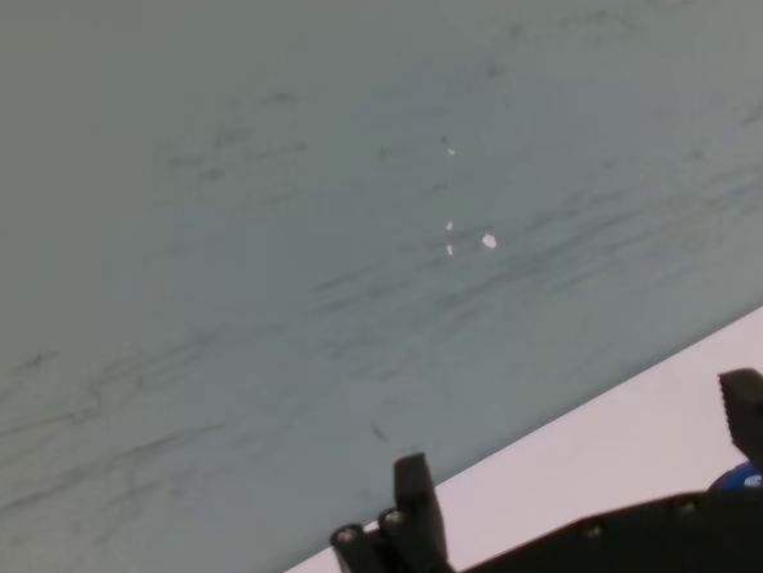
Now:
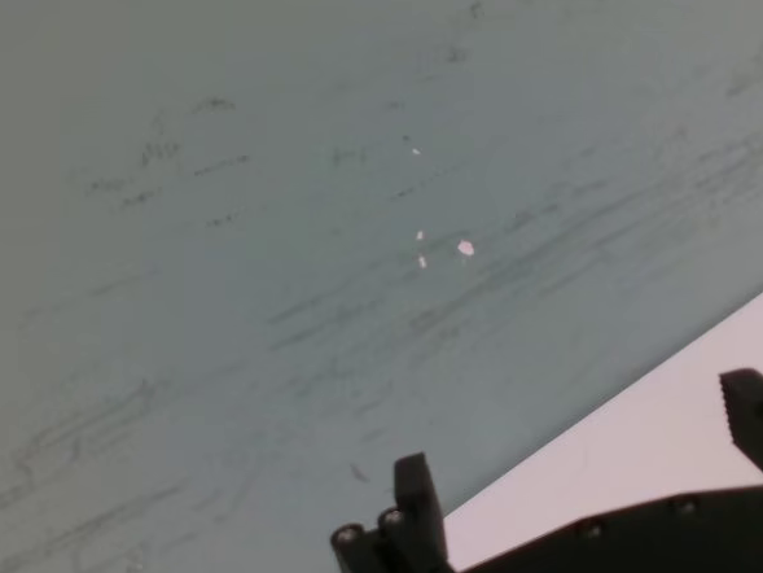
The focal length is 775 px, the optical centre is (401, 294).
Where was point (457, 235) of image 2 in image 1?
[483, 228]
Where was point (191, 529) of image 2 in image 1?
[228, 462]
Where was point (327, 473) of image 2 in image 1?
[348, 428]
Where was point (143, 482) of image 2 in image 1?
[192, 417]
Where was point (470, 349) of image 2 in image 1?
[484, 332]
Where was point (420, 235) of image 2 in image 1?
[449, 226]
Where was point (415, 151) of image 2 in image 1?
[450, 151]
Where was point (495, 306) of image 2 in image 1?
[510, 296]
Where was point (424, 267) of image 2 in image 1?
[450, 255]
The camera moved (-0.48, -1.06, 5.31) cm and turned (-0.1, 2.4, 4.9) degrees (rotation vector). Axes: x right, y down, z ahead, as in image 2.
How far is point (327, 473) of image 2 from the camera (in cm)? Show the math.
Same point in image 1: (348, 428)
Lens distortion: small
With the camera's turn undone = (348, 428) rotated by (0.1, -2.4, -4.9) degrees = (327, 433)
Shift in y = 433 - 473 = -40 px
Pixels from centre = 433 - 294 = 139 px
Depth = (focal length · move down - pixels from centre · move ahead) / shift = (775 · (-1.06) - 139 · 5.31) / (-40) = (-821.5 - 738.09) / (-40) = -1559.59 / (-40) = 39.0 cm
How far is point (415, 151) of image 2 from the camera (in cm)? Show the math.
Same point in image 1: (450, 151)
Lens distortion: small
With the camera's turn undone = (450, 151) rotated by (0.1, -2.4, -4.9) degrees = (405, 148)
Shift in x = 405 - 415 = -10 px
Pixels from centre = 405 - 401 = 4 px
Depth = (focal length · move right - pixels from centre · move ahead) / shift = (775 · (-0.48) - 4 · 5.31) / (-10) = (-372 - 21.24) / (-10) = -393.24 / (-10) = 39.3 cm
